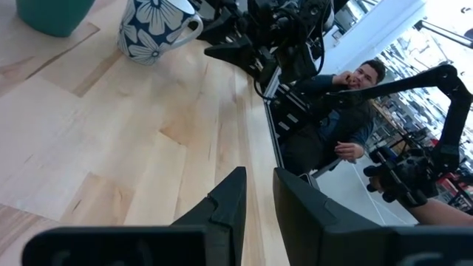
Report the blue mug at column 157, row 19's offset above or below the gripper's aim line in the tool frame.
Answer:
9.3 centimeters up
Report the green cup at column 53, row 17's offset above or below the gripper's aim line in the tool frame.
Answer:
8.9 centimeters up
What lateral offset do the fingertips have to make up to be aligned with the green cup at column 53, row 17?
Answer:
21.7 centimeters left
